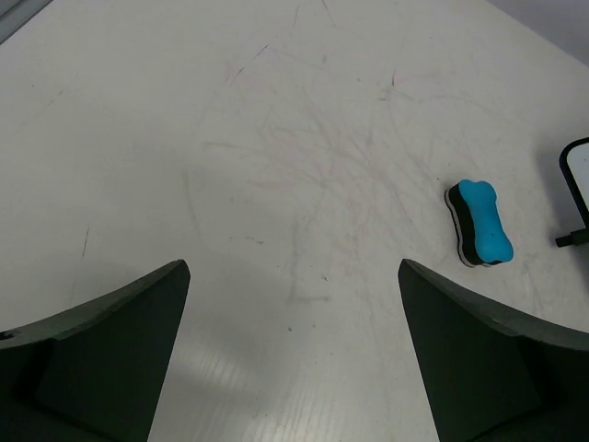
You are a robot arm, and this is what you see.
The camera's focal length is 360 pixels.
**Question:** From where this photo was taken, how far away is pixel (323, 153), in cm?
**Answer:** 29.0

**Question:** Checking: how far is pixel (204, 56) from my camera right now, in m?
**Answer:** 0.286

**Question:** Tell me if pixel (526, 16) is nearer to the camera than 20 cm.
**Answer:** No.

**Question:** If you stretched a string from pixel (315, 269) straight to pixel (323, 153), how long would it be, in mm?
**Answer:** 96

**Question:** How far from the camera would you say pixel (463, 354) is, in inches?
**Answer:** 3.7

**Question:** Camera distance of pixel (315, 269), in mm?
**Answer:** 252

